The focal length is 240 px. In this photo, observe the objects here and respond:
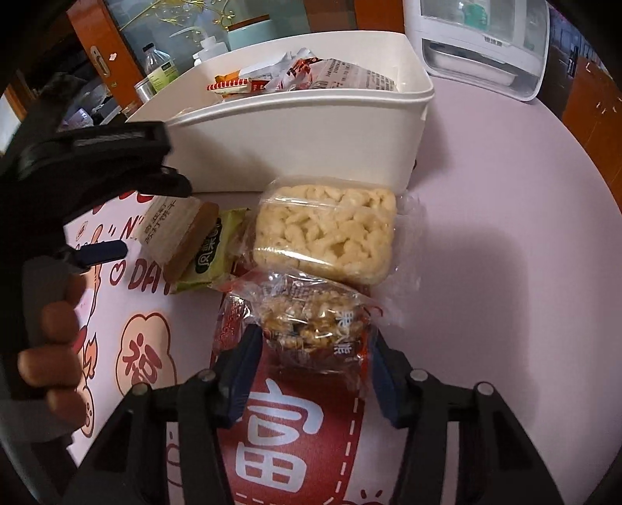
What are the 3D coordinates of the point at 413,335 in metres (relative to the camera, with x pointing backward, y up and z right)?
(-0.121, -0.038, 0.057)

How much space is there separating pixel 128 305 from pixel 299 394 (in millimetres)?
171

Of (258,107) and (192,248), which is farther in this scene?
(192,248)

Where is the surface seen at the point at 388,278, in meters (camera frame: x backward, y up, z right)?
(-0.137, -0.007, 0.046)

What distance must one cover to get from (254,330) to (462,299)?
119 mm

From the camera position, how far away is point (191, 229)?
0.145m

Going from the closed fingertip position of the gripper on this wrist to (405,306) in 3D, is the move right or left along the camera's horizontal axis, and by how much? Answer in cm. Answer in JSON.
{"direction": "right", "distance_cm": 5.3}

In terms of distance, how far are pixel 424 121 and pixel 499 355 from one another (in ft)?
0.458

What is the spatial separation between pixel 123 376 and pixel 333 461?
177 mm

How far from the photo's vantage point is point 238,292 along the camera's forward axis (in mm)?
132

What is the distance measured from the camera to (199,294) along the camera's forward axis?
0.157 m

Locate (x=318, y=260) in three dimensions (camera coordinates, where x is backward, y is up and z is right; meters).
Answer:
(-0.123, 0.004, 0.003)

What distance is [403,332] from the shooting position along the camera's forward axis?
0.123 meters

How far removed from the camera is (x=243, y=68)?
10.10 inches

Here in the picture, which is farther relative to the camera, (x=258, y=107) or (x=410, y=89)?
(x=410, y=89)

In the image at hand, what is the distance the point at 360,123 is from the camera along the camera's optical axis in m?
0.102

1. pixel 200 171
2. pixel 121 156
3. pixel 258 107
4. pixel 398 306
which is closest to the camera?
pixel 121 156

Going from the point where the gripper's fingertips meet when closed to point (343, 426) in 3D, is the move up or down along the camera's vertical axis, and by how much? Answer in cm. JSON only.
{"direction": "down", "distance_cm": 4.9}

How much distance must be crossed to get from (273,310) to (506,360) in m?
0.142

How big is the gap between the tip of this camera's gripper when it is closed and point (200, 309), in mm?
83

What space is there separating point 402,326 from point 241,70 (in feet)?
1.276

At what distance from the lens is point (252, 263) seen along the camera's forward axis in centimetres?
14.0

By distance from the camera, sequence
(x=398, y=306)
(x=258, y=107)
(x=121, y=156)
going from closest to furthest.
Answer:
(x=121, y=156) < (x=258, y=107) < (x=398, y=306)

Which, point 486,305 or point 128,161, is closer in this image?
point 128,161

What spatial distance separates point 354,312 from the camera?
4.02 inches

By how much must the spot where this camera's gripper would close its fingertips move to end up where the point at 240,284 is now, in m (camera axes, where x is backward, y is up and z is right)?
(-0.007, 0.026, -0.043)

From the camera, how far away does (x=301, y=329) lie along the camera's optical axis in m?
0.107
